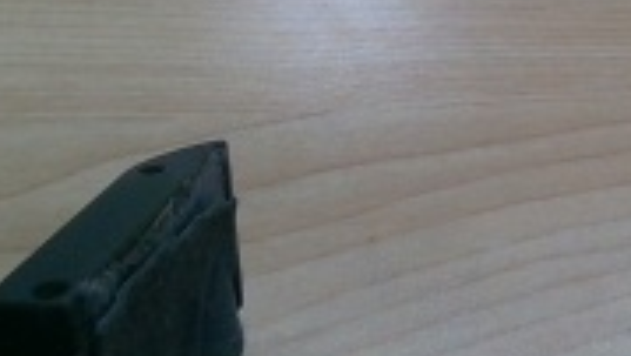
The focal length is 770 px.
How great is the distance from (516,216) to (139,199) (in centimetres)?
8.0

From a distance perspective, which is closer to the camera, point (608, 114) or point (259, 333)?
point (259, 333)

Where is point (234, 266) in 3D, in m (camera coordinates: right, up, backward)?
(-0.009, -0.011, -0.097)

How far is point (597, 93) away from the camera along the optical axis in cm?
16.6

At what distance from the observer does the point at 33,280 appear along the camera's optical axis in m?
0.070

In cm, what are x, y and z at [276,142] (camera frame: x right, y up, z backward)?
(-0.6, 0.7, -14.6)

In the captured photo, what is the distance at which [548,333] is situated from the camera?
0.126 metres

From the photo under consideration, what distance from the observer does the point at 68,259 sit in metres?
0.073

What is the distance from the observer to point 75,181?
13.6 centimetres

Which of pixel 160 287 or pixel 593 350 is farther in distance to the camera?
pixel 593 350

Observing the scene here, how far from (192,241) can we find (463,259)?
2.49 inches

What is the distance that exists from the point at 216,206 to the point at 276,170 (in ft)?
0.165

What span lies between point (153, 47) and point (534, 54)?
3.23 inches

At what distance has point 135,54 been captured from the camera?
155 mm

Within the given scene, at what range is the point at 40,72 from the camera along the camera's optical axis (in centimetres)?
15.0

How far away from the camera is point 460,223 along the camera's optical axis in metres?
0.139

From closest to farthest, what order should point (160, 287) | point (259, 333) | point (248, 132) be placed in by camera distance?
point (160, 287) → point (259, 333) → point (248, 132)

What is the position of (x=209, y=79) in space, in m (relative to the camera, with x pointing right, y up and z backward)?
(-0.019, 0.019, -0.154)

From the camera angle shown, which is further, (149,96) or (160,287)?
(149,96)

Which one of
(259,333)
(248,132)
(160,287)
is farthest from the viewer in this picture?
(248,132)

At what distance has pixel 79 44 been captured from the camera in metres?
0.155

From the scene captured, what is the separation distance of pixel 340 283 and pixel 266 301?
1.2 centimetres
